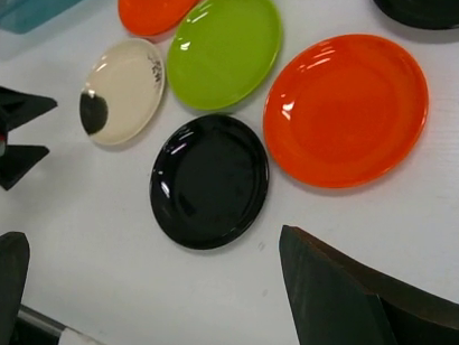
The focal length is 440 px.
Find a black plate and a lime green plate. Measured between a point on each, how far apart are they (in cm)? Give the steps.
Black plate: at (209, 173), depth ≈ 49.8 cm
Lime green plate: at (225, 48), depth ≈ 52.0 cm
Offset across the image ≈ 14.8 cm
Depth offset = 52.0 - 49.8 = 2.2 cm
Straight-line distance = √(offset across the image² + depth offset²) = √(14.8² + 2.2²) = 15.0 cm
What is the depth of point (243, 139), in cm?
47.2
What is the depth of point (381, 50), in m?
0.41
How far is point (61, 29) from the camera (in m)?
0.73
